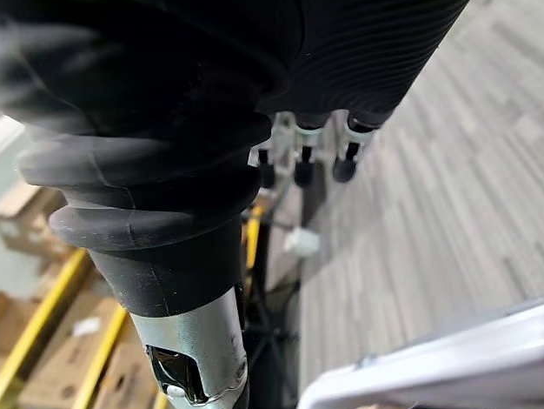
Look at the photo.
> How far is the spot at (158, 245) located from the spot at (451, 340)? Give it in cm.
15.6
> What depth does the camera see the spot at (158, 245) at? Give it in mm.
67
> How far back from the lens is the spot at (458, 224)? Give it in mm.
719
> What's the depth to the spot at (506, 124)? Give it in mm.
686
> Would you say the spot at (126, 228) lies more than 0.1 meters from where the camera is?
No
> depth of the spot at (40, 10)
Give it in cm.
4.2
